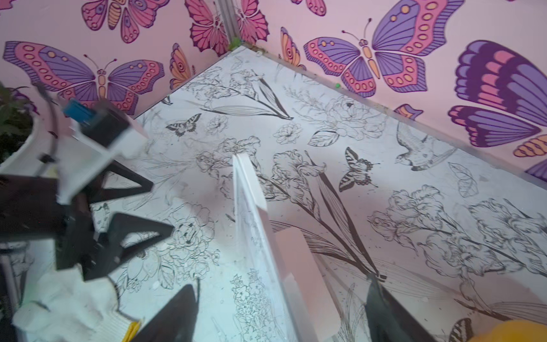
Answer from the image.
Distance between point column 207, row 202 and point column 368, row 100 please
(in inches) Roughly 17 inches
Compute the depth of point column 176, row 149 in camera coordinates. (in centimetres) Roughly 50 centimetres
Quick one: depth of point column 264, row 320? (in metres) Roughly 0.30 metres
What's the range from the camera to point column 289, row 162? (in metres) Roughly 0.44 metres
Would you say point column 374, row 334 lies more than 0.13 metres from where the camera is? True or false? False
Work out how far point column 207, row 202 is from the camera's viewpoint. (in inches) Roughly 16 inches
